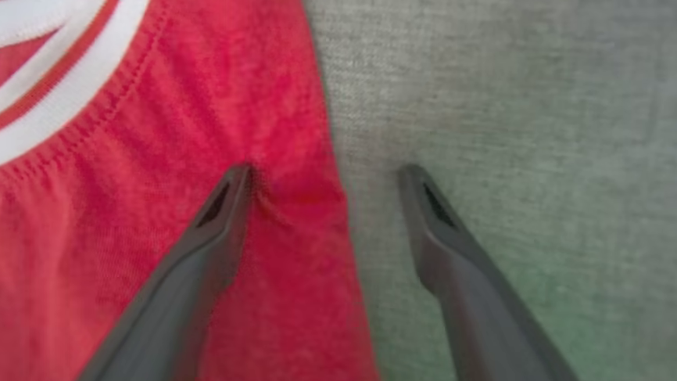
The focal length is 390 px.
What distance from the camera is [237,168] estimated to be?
97 mm

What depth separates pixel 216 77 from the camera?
95 mm

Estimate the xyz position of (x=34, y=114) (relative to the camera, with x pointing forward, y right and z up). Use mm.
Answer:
(106, -90, 22)

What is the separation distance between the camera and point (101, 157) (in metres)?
0.105

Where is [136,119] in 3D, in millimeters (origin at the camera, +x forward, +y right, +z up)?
(102, -56, 20)

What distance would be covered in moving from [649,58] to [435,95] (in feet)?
0.147

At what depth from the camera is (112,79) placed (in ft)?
0.330

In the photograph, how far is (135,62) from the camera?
0.099 meters

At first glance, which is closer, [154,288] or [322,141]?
[154,288]

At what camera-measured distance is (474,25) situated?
86mm

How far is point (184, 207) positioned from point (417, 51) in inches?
2.90

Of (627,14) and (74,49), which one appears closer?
(627,14)

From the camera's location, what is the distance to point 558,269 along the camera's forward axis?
0.299ft

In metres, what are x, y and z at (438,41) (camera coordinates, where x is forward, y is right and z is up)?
(0.087, 0.023, 0.035)

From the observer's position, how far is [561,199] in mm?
88

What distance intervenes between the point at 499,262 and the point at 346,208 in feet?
0.124

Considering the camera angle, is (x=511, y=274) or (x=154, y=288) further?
(x=511, y=274)

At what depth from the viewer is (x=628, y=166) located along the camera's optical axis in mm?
85

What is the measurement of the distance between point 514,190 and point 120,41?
0.108m

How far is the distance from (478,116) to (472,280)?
0.037 m

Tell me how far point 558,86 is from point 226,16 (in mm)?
80
